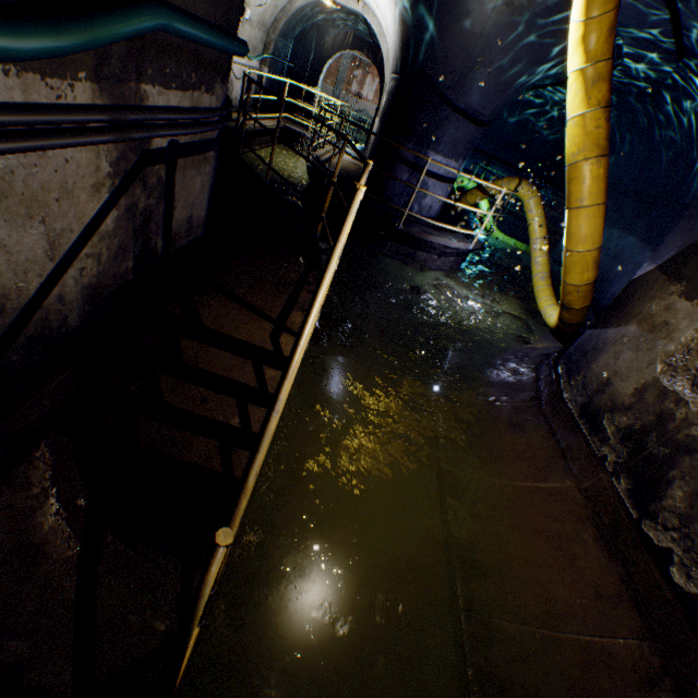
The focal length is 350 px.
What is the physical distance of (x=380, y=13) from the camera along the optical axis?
8953mm

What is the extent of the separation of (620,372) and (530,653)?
274cm

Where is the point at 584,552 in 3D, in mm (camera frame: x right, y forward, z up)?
(1990, 2955, -1722)

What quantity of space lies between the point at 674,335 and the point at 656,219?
658 cm

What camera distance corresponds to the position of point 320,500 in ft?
9.55

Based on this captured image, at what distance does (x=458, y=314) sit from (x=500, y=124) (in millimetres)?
11410

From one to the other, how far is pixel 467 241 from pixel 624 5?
158 inches

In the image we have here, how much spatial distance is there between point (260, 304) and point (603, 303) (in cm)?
840

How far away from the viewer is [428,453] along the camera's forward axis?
377 centimetres

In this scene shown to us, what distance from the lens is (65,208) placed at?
1856mm

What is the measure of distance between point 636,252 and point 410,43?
662 centimetres

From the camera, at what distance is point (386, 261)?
24.6ft

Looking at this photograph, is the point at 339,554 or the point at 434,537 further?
the point at 434,537

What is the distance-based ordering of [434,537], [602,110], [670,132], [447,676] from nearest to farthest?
[447,676], [434,537], [602,110], [670,132]

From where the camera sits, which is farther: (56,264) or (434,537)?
(434,537)

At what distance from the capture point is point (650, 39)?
16.9 ft

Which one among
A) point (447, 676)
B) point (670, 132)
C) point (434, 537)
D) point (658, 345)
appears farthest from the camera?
point (670, 132)

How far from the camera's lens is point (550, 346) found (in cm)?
642

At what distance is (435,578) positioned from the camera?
2742 millimetres

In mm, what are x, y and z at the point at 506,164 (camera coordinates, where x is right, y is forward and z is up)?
(6608, 14633, 7751)

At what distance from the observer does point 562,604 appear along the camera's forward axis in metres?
2.67

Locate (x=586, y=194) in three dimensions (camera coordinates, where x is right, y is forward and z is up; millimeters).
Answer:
(2782, 4094, 1810)
